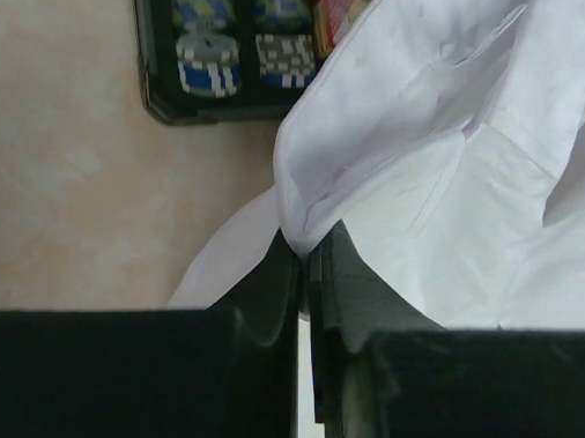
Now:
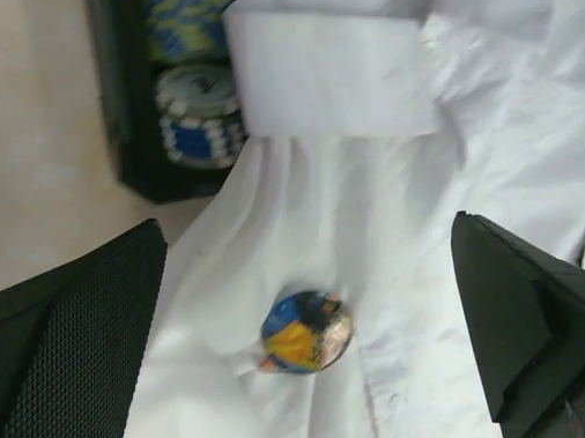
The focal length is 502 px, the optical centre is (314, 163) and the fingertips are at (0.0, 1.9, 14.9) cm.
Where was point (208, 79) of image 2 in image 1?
[210, 39]
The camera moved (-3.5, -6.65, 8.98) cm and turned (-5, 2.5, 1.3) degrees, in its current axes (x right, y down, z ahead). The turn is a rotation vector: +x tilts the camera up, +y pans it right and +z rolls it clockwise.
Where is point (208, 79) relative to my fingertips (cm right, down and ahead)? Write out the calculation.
Same point in image 1: (210, 39)
Lens distortion: small
With the camera's turn undone = (210, 39) rotated by (5, -2.5, -1.3) degrees = (180, -7)
Parallax in y = -7 - 79 = -86 px
Pixels from centre = -7 - 163 = -170 px
Depth = (focal length × move down - pixels from centre × move ahead) / parallax = (502 × (-6.65) - (-170) × 8.98) / (-86) = (-3338.3 - (-1526.6)) / (-86) = -1811.7 / (-86) = 21.1 cm
Right of the camera = (x - centre x) × depth / focal length = (208 - 314) × 21.1 / 502 = -4.5 cm
Down from the camera = (y - centre y) × depth / focal length = (79 - 163) × 21.1 / 502 = -3.5 cm
Offset = (right, down, depth) - fingertips = (-4.5, -3.5, 21.1) - (0.0, 1.9, 14.9) = (-4.5, -5.4, 6.2) cm
Would closing now pinch that exact spot? no
